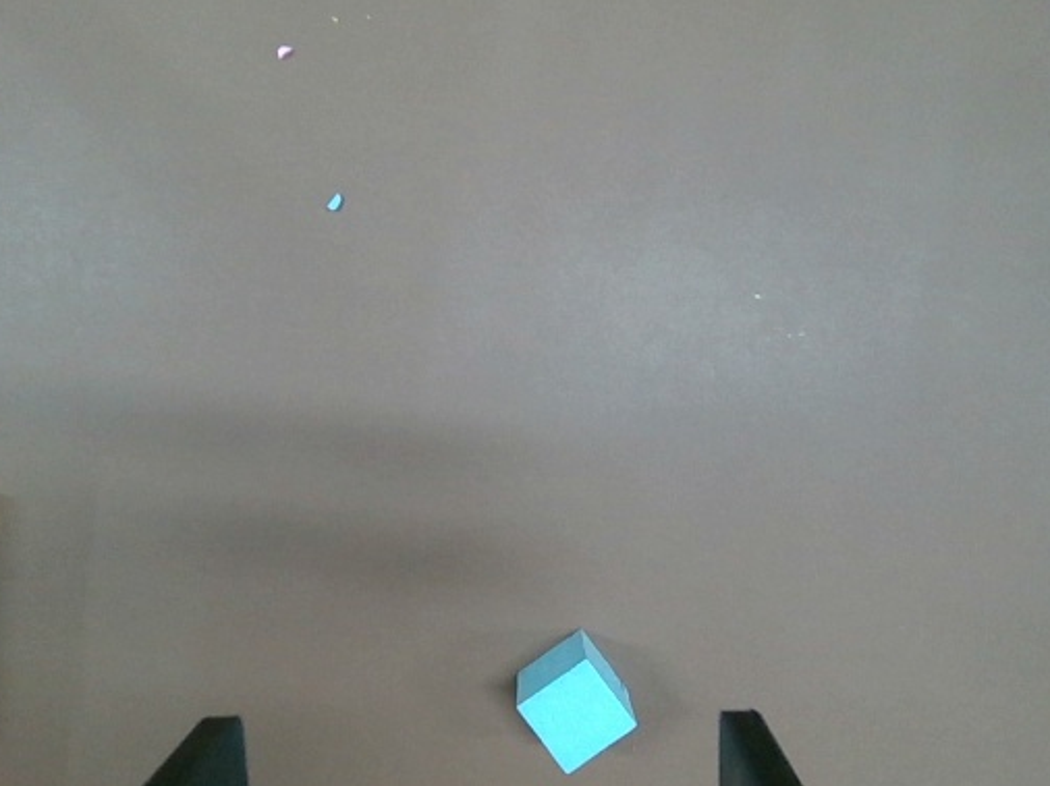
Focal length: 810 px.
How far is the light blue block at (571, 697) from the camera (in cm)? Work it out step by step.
True span ≈ 7.6 cm
Edges: (541, 655), (606, 747)
Span in the image = √((606 - 541)² + (747 - 655)²) = 113 px
Distance from the camera = focal length · true span / span in the image = 810 · 7.6 / 113 = 54.5 cm
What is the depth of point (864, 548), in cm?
58.0
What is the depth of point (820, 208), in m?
0.560
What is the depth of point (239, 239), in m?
0.566
